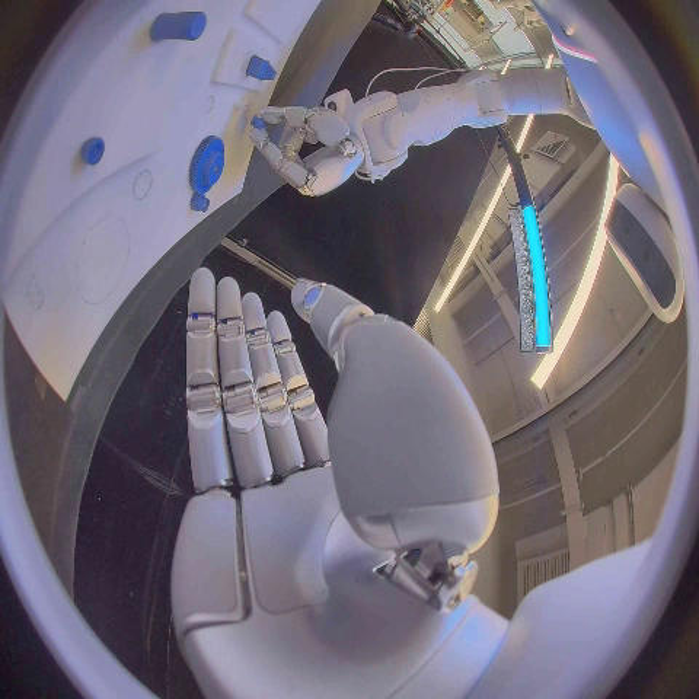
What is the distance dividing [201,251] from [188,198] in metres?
0.12

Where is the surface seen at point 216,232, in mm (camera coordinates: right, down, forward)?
(-239, -176, 304)

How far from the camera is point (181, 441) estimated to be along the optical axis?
20.45 inches

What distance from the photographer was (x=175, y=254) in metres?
0.20

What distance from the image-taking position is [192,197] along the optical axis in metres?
0.18

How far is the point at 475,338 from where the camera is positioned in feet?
7.55

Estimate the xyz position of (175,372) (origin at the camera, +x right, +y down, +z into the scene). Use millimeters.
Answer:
(-606, 71, 561)

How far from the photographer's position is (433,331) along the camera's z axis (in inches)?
83.46

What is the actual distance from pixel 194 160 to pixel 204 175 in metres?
0.02

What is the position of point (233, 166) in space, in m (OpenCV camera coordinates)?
(-0.176, -0.236, 0.238)

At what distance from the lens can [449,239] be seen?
1015 mm

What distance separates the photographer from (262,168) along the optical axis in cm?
36.2

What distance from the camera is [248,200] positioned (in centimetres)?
38.7

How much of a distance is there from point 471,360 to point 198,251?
288.1cm

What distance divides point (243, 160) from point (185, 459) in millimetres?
732

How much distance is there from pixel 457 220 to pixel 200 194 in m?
1.23

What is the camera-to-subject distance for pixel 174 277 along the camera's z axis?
21.9 cm

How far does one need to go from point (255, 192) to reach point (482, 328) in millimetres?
2725
